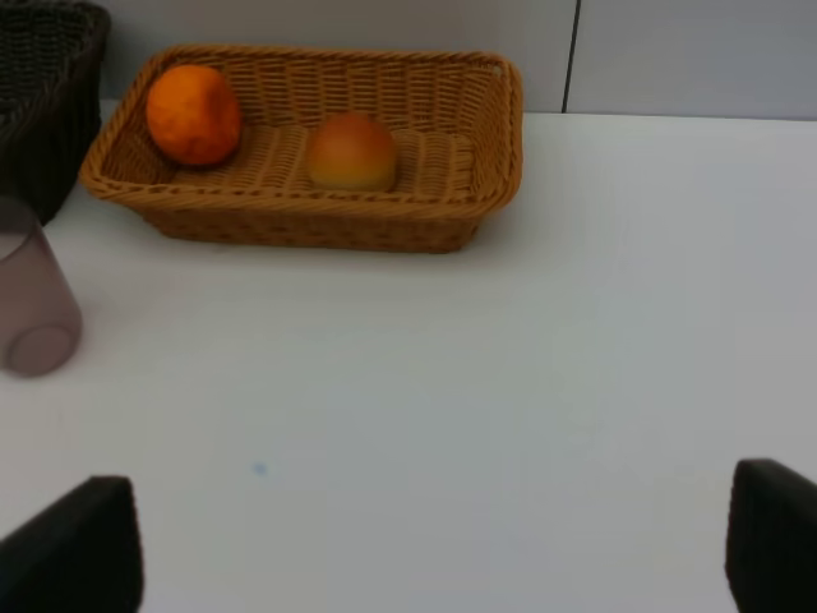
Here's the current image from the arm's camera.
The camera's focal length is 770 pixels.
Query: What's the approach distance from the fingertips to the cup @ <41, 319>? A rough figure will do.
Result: 32 cm in the pointing direction.
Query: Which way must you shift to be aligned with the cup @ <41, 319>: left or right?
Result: Going by the photo, left.
